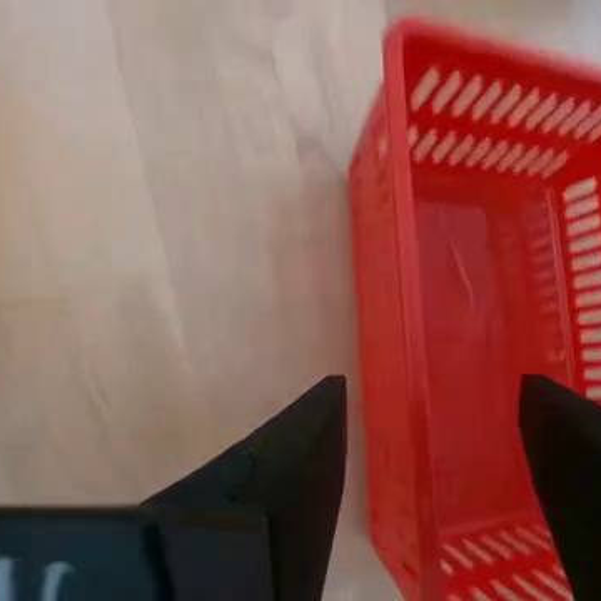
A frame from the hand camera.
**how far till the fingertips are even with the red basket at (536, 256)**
0.099 metres

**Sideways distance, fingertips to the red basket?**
right: 0.047 metres

